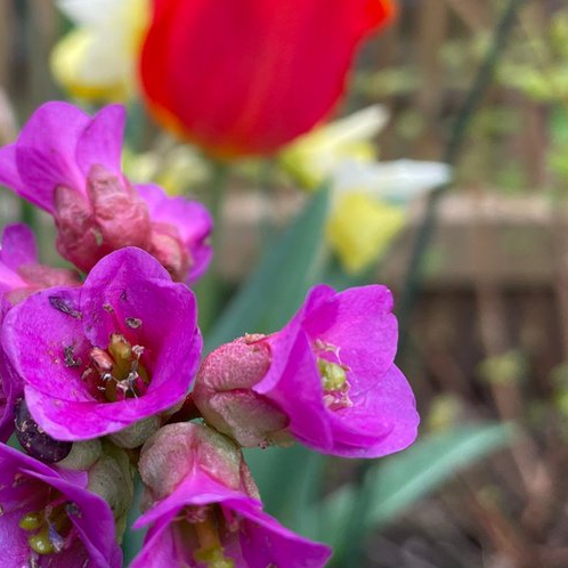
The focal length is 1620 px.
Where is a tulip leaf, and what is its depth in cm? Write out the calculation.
Position in the image: (412, 475)
Endpoints: (319, 528), (511, 424)
Size in pixels = sqrt((511 - 319)^2 + (528 - 424)^2) = 218 px
Physical size: about 5.4 cm
Distance = focal length * physical size / size in pixels = 1620 * 5.4 / 218 = 40.1 cm
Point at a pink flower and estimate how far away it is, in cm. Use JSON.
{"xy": [213, 561], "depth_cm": 18.3}
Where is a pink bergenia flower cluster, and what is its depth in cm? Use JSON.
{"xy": [128, 418], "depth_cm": 17.6}
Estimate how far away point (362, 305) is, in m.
0.188
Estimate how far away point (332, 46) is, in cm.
30.7
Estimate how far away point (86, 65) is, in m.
0.361
